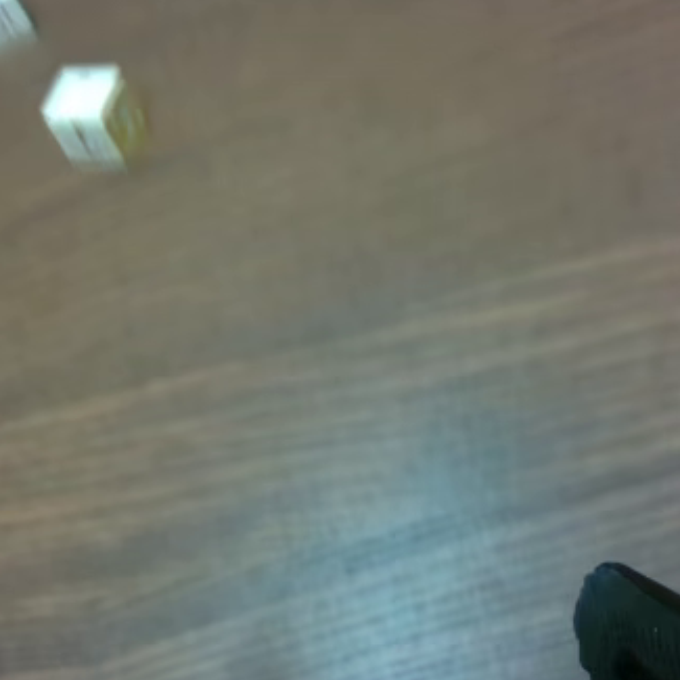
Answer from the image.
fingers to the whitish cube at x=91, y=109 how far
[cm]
24.5 centimetres
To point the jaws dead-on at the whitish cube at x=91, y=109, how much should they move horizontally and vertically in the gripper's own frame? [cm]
7.1 centimetres to the left, 4.4 centimetres up
